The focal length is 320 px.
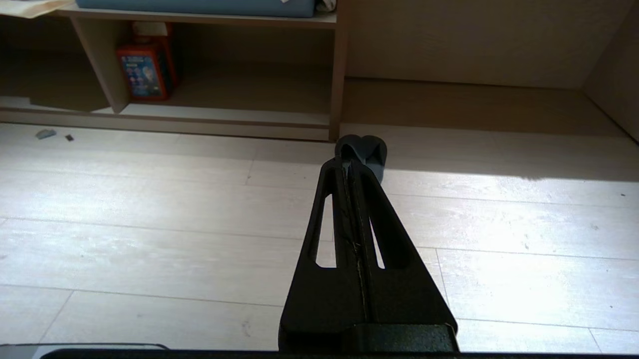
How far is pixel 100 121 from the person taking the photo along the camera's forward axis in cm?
121.5

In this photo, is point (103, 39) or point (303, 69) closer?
point (103, 39)

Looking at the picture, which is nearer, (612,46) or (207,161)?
(207,161)

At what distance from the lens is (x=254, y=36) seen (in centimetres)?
144.2

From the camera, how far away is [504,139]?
1.249 metres

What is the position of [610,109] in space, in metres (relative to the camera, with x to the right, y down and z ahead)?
(1.262, -0.304, 1.379)

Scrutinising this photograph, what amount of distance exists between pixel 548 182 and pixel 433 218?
1.541ft

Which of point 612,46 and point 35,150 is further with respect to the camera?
point 612,46

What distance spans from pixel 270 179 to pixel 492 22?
116.6 centimetres

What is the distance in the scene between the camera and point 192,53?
1512mm

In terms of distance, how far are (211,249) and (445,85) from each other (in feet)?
4.242

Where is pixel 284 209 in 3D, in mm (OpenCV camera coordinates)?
(-109, 89, 980)

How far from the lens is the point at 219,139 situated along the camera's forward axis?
121.4cm

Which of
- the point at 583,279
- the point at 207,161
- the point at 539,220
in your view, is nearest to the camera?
the point at 583,279

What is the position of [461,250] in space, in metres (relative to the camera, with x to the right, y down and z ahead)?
(0.390, 0.194, 0.883)

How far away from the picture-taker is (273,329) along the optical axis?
0.685m

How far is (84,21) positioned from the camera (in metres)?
0.996

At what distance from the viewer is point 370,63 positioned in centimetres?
153.6

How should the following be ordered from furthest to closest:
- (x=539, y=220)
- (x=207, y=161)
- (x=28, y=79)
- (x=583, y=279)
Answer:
(x=28, y=79) > (x=207, y=161) > (x=539, y=220) > (x=583, y=279)

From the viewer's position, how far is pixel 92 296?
762 millimetres

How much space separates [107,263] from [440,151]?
3.630ft

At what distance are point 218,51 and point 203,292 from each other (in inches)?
45.23

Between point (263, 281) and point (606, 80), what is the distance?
5.481 ft
